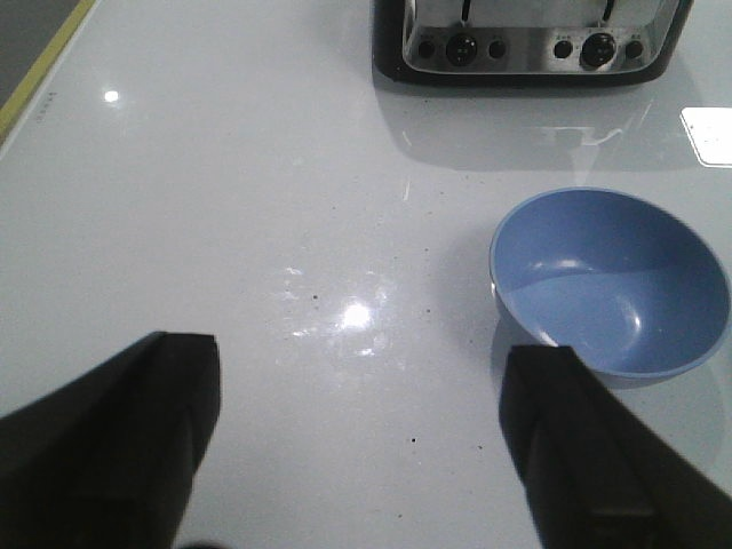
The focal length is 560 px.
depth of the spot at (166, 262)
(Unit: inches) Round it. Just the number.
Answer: 16
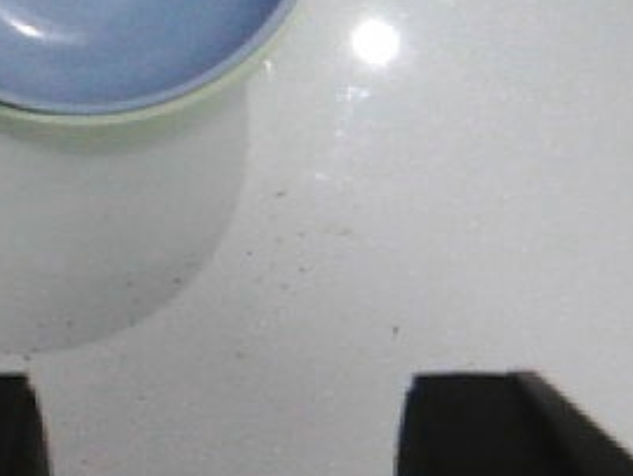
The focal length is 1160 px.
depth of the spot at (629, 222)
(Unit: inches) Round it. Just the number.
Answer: 15
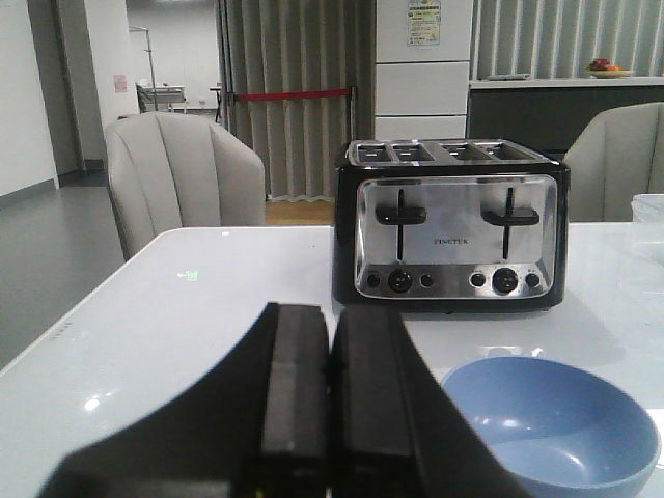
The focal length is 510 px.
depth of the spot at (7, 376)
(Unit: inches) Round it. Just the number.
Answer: 19
